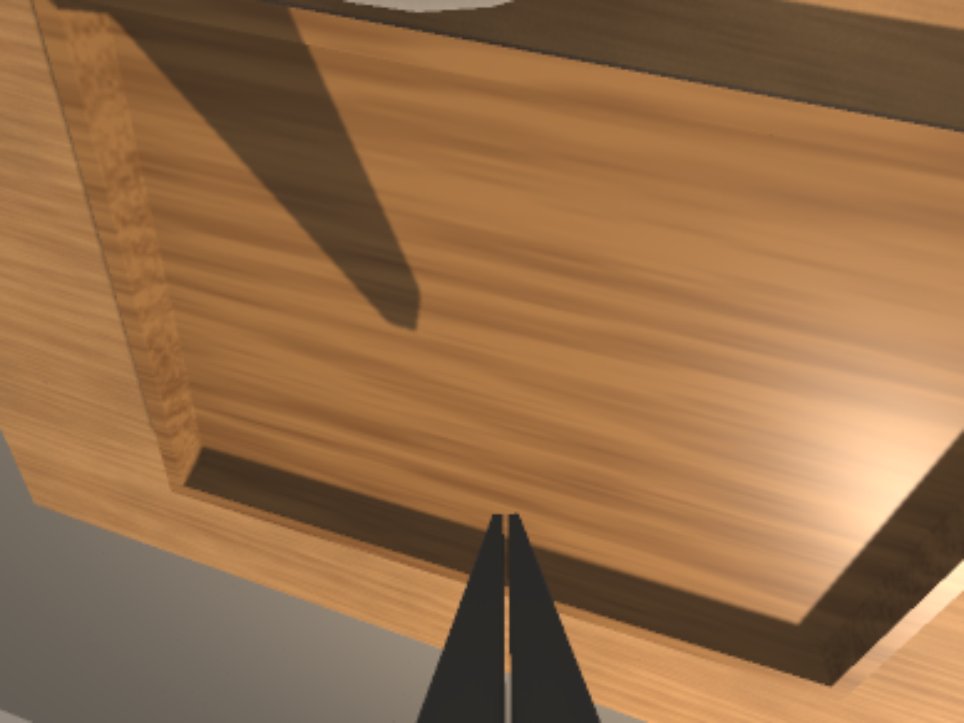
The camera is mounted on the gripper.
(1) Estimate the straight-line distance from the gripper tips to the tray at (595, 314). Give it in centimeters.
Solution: 6.0 cm
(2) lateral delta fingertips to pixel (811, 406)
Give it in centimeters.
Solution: 7.7 cm to the right
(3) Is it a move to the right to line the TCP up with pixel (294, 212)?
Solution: no
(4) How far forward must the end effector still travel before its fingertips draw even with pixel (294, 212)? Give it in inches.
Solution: 1.4 in
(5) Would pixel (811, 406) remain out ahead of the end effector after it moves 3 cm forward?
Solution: no
